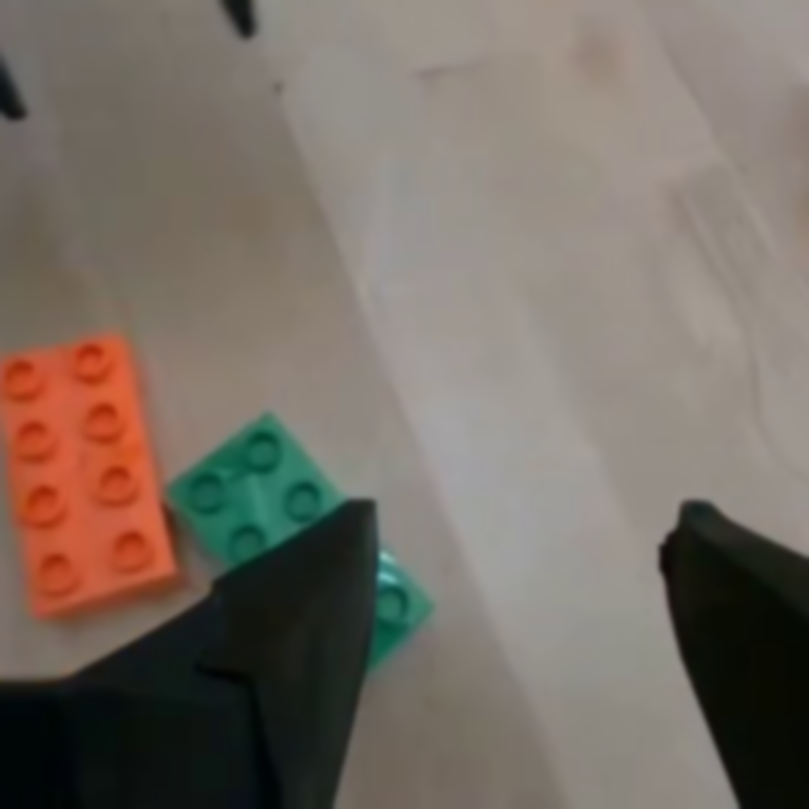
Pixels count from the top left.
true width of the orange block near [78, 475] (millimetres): 32
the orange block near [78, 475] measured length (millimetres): 64
